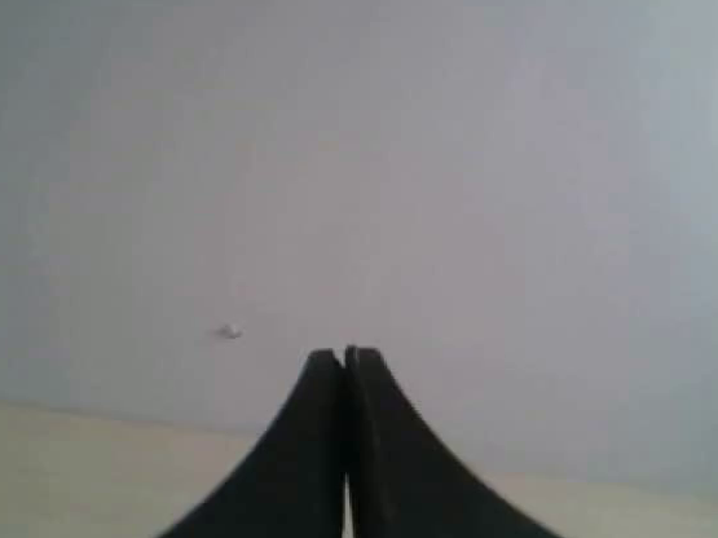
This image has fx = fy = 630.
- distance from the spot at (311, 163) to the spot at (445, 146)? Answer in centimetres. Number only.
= 13.7
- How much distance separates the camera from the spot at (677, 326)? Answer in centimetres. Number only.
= 80.2
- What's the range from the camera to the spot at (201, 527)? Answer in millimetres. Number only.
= 67
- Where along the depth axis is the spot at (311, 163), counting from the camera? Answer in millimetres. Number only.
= 613
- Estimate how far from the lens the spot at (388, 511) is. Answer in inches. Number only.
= 2.7
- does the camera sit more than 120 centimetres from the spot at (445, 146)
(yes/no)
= No
